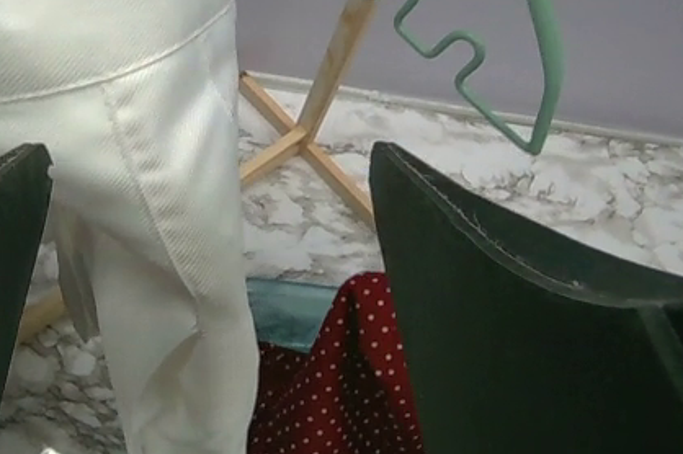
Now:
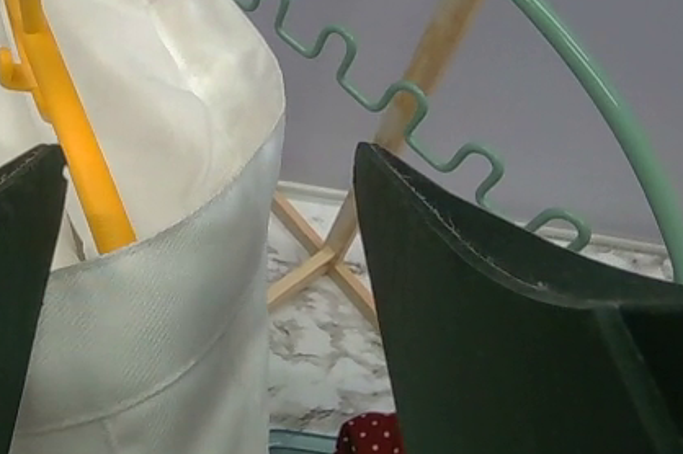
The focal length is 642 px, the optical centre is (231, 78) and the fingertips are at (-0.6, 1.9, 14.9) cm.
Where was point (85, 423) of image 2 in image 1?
[87, 86]
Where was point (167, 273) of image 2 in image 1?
out of view
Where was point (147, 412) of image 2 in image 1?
[141, 80]
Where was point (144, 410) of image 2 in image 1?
[138, 78]
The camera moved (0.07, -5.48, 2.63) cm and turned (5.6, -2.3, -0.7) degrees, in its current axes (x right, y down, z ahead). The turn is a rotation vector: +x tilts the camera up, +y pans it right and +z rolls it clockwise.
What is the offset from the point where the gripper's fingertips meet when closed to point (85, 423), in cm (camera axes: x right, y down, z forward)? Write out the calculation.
Match in image 1: (87, 86)
Lens distortion: small
Corrected for the turn = (87, 86) rotated by (-5.6, 2.3, 0.7) degrees = (113, 147)
Disparity in y = 147 − 423 = -276 px
Pixels from centre = 147 − 78 = 69 px
Depth = (focal length × move down − pixels from centre × move ahead) ÷ disparity = (642 × (-5.48) − 69 × 2.63) ÷ (-276) = (-3518.16 − 181.47) ÷ (-276) = -3699.63 ÷ (-276) = 13.4 cm
Right of the camera = (x − centre x) × depth ÷ focal length = (85 − 231) × 13.4 ÷ 642 = -3.0 cm
Down from the camera = (y − centre y) × depth ÷ focal length = (423 − 78) × 13.4 ÷ 642 = 7.2 cm
Offset = (right, down, depth) − fingertips = (-3.0, 7.2, 13.4) − (-0.6, 1.9, 14.9) = (-2.4, 5.3, -1.5) cm
Between the fingers? no
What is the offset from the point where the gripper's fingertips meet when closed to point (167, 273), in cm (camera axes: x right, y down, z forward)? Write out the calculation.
Match in image 1: out of view, so can't triangulate
Estimated depth ≈ 13.9 cm
Right of the camera = (x − centre x) × depth ÷ focal length = (167 − 231) × 13.9 ÷ 642 = -1.4 cm
Down from the camera = (y − centre y) × depth ÷ focal length = (273 − 78) × 13.9 ÷ 642 = 4.2 cm
Offset = (right, down, depth) − fingertips = (-1.4, 4.2, 13.9) − (-0.6, 1.9, 14.9) = (-0.8, 2.3, -1.0) cm
Between the fingers? yes
